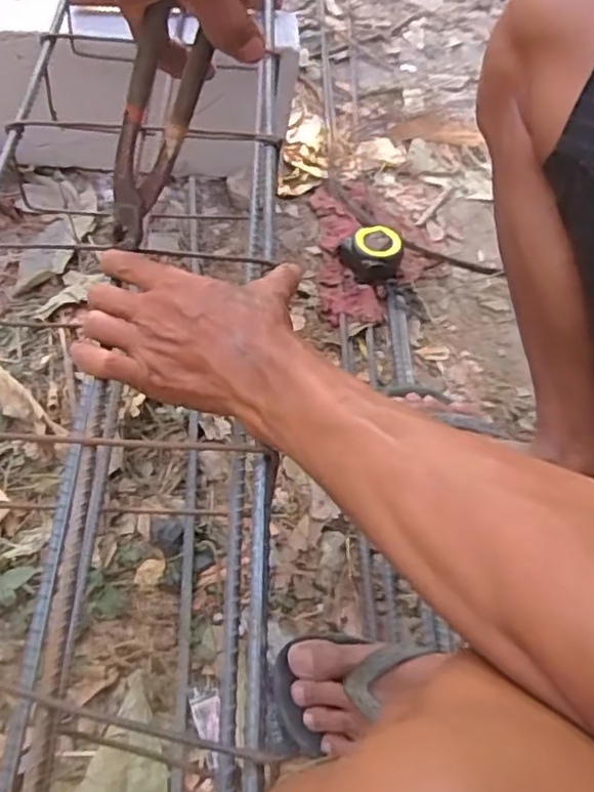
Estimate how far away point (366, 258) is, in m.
0.820
